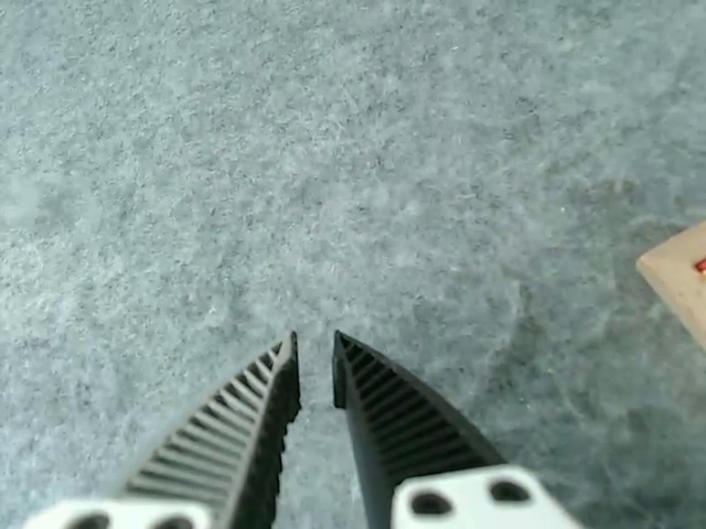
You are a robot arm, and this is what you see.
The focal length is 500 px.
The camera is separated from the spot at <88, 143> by 221 millimetres.
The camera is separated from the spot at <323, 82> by 204 millimetres.
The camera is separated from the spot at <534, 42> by 186 millimetres.
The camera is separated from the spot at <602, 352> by 150 millimetres.
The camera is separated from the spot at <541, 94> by 179 millimetres.
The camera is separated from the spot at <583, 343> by 152 millimetres.
